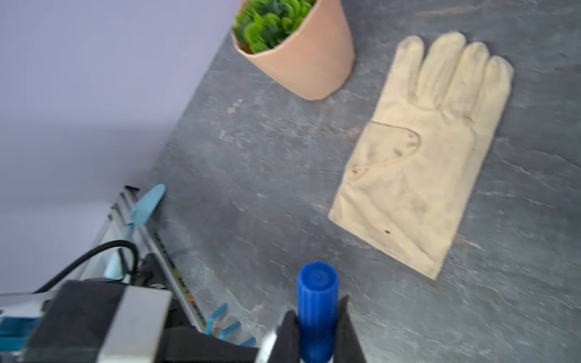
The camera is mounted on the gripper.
- How much farther than pixel <281, 44> is pixel <122, 96> from the camera, in inches? Answer in a sentence.
- Measured from the camera, pixel <122, 96> sits behind pixel <281, 44> by 11.5 in.
- How far is pixel <405, 263> from me, looking through this camera, in inches? Tell me briefly.
- Along the camera's viewing axis, pixel <405, 263> is 10.0 in out.
- Is pixel <373, 70> farther from the camera than pixel <50, 106>? Reply YES or NO.
- NO
- How far from the camera would you say pixel <453, 75> is, in inches? Tell me briefly.
- The distance between the lens and pixel <453, 75> is 10.5 in.
- Could you work out the distance between pixel <281, 44> and pixel <373, 70>, in inches? Answer in a sentence.
- Measured point to point, pixel <281, 44> and pixel <373, 70> are 5.6 in apart.
- Pixel <578, 7> is how far from the camera, in inches? Tell me briefly.
- Judging by eye, pixel <578, 7> is 8.7 in from the camera.
